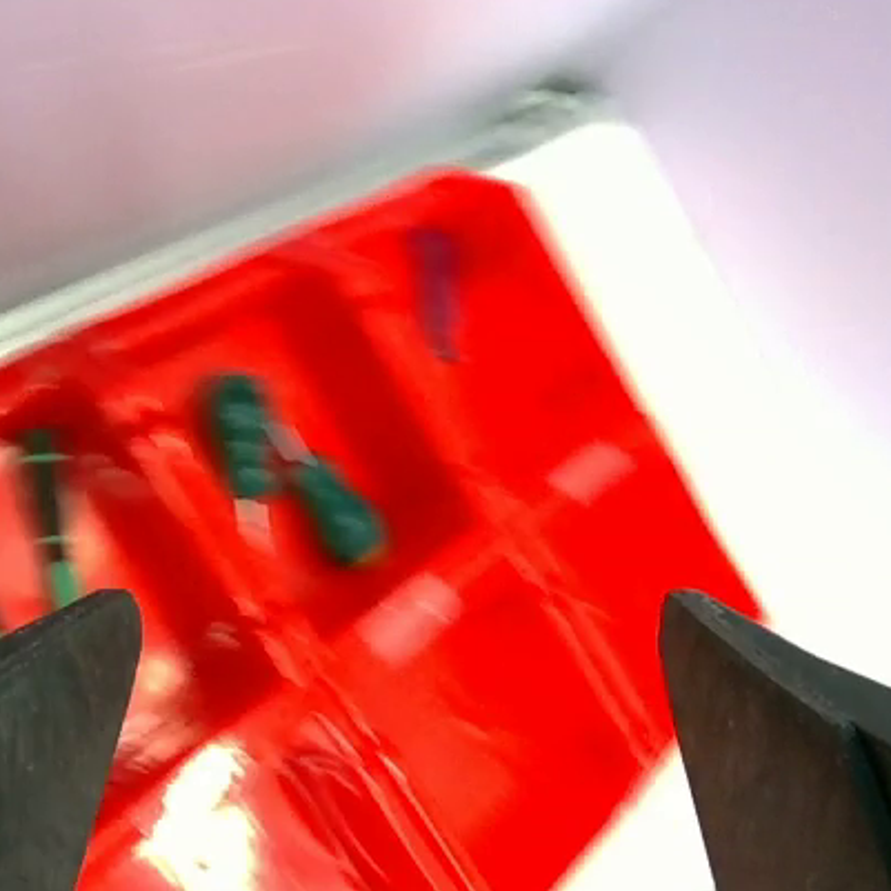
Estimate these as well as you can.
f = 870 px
Input: Pushing it toward the image centre, which direction does the green-handled screwdriver at pixel (36, 445) go: right or left? Format: JSON
Output: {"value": "right"}
Input: In photo terms, if a rope tied to the green-handled screwdriver at pixel (36, 445) is pulled rightwards, does the green-handled screwdriver at pixel (36, 445) move toward the centre or away from the centre? Format: JSON
Output: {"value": "toward the centre"}
